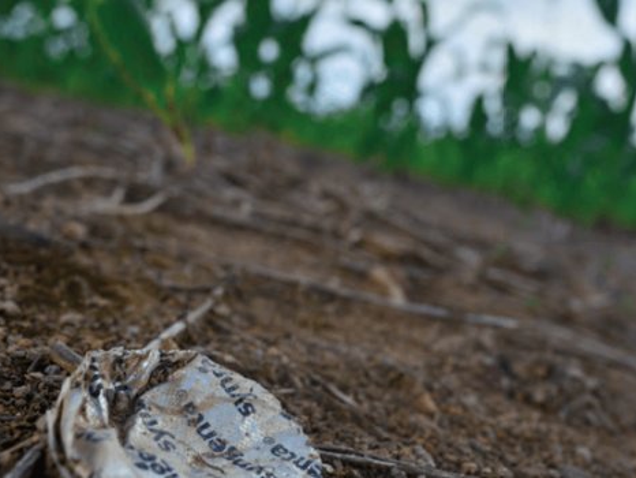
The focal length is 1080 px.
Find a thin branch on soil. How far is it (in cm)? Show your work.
Pixel: (374, 299)
Endpoints: (229, 264), (516, 327)
Apparent size = √((516 - 229)² + (327 - 264)²) = 294 px
Physical size ≈ 16.0 cm
Distance from the camera = focal length × physical size / apparent size = 1080 × 16.0 / 294 = 58.8 cm
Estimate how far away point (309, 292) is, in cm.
57.7
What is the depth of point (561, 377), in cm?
54.4
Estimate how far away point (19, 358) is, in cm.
41.0
